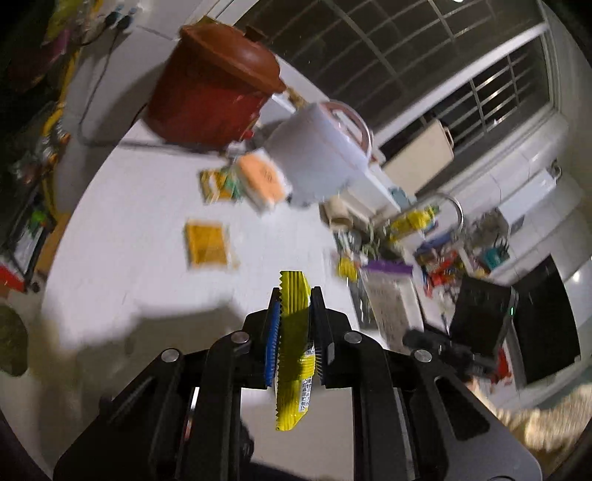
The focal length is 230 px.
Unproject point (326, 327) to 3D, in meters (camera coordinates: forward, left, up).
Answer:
(0.085, -0.012, -0.034)

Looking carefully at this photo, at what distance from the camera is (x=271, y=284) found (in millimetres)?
346

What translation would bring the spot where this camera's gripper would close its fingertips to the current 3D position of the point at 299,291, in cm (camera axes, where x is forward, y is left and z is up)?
(-2.2, -0.1, 1.0)

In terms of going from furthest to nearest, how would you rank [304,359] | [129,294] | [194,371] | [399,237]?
1. [399,237]
2. [129,294]
3. [304,359]
4. [194,371]

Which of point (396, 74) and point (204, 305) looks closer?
point (204, 305)

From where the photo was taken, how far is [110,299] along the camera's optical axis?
165 mm

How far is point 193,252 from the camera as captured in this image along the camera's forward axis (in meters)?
0.261

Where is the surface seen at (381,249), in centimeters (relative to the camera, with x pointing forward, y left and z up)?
(94.0, -36.2, -3.7)

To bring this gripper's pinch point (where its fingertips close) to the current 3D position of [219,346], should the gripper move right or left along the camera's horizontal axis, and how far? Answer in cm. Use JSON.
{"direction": "left", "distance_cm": 2.7}

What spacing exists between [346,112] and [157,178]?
40.3 centimetres

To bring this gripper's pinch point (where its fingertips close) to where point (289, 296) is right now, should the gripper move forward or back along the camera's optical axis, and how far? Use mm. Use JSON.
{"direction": "back", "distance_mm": 22}

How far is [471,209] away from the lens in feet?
3.480

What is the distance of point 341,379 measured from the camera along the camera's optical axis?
0.065m

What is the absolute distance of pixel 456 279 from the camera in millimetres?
1337

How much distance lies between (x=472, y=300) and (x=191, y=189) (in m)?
0.428

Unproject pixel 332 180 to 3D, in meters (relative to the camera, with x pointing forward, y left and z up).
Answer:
(0.457, -0.073, 0.125)

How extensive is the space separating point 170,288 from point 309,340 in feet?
0.627

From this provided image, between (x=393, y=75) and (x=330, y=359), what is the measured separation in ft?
2.694

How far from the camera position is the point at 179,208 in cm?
28.9

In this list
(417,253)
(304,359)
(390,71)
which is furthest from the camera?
(417,253)

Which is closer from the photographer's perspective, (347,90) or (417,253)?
(347,90)

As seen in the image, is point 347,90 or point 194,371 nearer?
point 194,371

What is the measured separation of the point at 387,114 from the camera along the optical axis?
684mm

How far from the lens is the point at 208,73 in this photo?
0.783 ft

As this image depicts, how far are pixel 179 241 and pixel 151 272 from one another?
0.202ft

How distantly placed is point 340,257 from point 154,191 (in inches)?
17.02

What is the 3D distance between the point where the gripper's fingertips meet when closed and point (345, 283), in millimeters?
400
